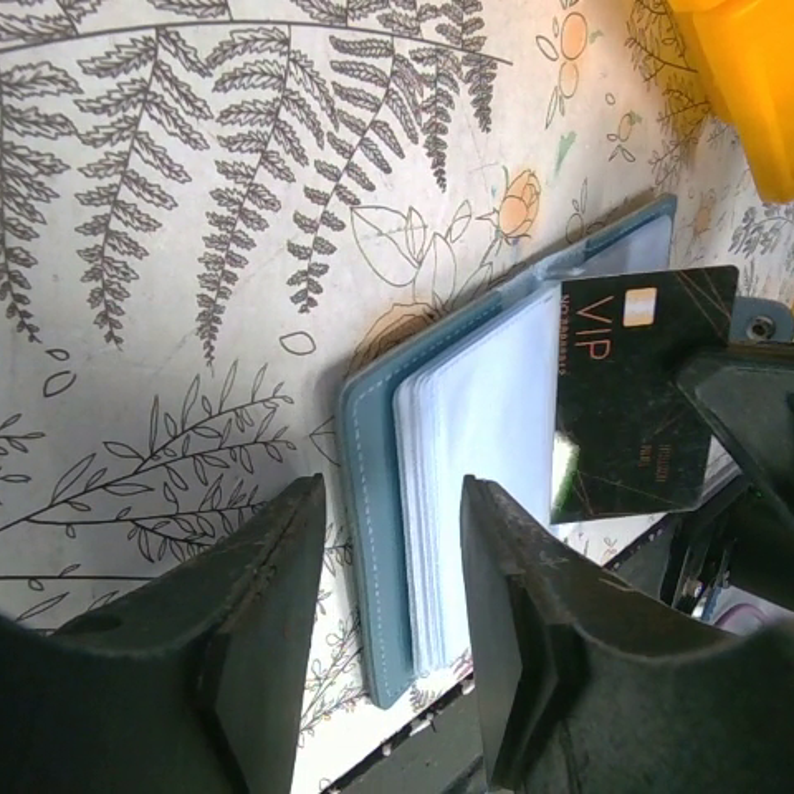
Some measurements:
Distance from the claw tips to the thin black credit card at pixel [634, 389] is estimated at 10 cm.
